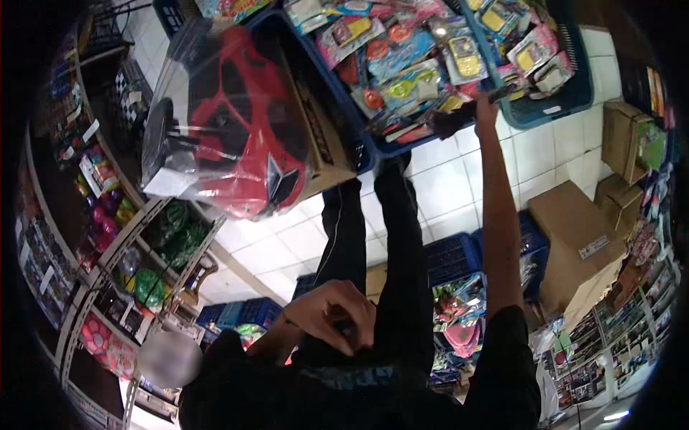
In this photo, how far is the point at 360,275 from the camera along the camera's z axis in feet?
1.943

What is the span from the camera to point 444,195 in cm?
111.8

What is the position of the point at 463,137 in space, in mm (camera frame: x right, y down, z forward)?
(553, -377, 948)

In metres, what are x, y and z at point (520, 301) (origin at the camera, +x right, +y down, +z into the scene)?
(0.240, 0.126, 0.227)

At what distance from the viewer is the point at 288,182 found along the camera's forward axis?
0.424 m

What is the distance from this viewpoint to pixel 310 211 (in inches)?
51.20

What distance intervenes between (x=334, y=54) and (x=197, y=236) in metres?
1.183

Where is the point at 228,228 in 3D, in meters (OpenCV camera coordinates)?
(-1.014, 0.120, 1.595)

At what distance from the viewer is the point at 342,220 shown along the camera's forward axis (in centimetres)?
67.6

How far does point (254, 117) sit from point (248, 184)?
13.4cm

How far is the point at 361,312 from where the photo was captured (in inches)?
7.78

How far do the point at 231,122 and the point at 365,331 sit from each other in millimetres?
415

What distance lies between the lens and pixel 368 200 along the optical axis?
1276 mm

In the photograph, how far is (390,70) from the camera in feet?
1.567

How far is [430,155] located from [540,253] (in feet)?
3.324

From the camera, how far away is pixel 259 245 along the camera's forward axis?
1.549m
